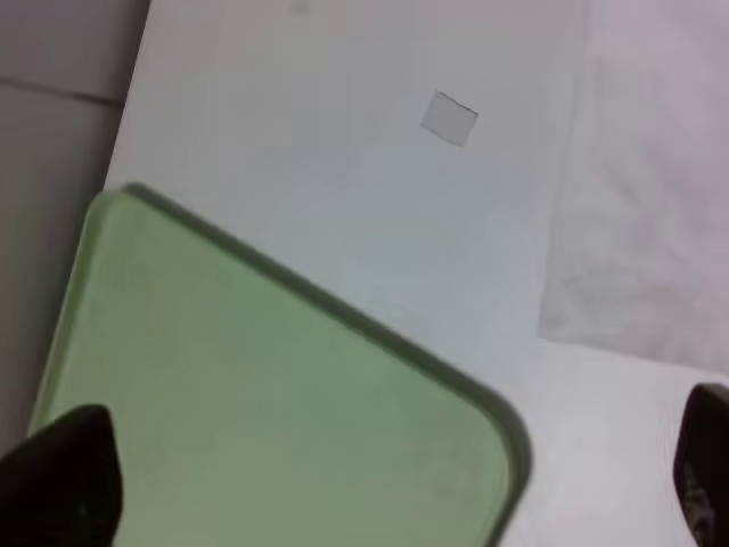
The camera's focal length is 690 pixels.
The tray at x=284, y=399 — how far ahead of the fingertips along the approach axis?
a. 26.7 centimetres b. 58.6 centimetres c. 12.1 centimetres
Answer: a.
Would you say the tray at x=284, y=399 is left or right of the gripper?
a. left b. right
Answer: a.
